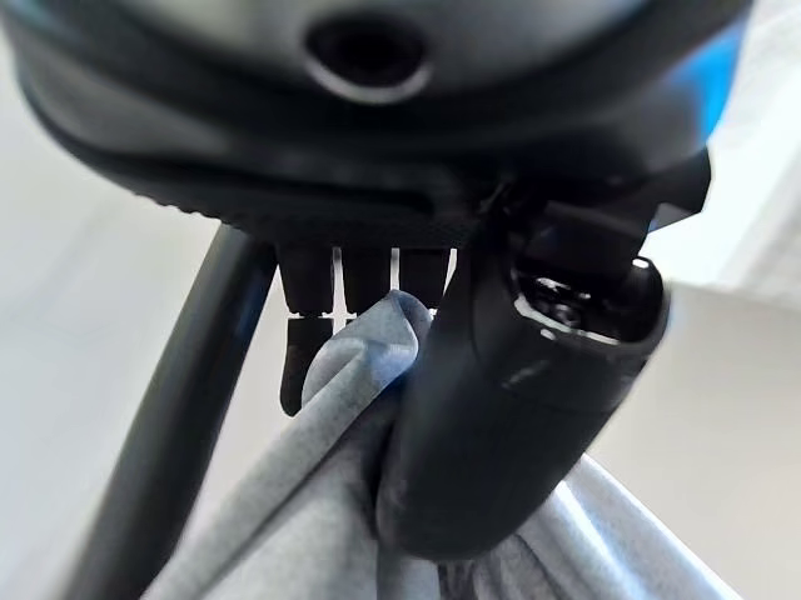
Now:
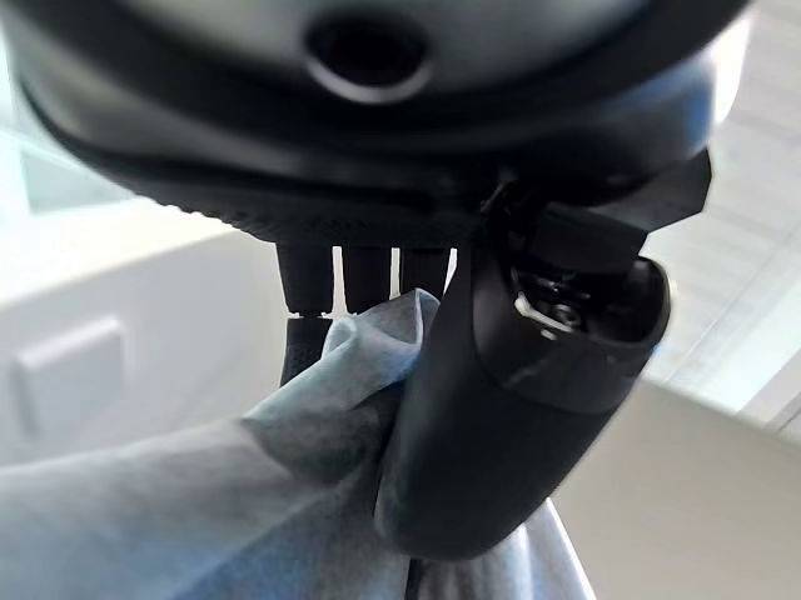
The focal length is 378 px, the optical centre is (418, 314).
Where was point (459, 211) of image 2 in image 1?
on the gripper
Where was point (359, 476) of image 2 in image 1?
moved
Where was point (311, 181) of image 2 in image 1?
on the gripper
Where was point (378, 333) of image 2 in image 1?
moved
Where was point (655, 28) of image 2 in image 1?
on the gripper
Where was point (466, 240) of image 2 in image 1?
on the gripper
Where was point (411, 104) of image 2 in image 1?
on the gripper
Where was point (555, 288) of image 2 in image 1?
on the gripper
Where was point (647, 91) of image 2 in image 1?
on the gripper
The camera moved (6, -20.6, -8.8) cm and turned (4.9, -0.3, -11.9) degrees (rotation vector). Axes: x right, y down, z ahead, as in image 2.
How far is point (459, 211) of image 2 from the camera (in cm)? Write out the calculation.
In image 1: it moves with the camera, so can't triangulate
Depth by eye ≈ 6.4 cm
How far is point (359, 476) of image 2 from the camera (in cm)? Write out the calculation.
In image 1: it moved, so can't triangulate
Depth by eye ≈ 8.2 cm
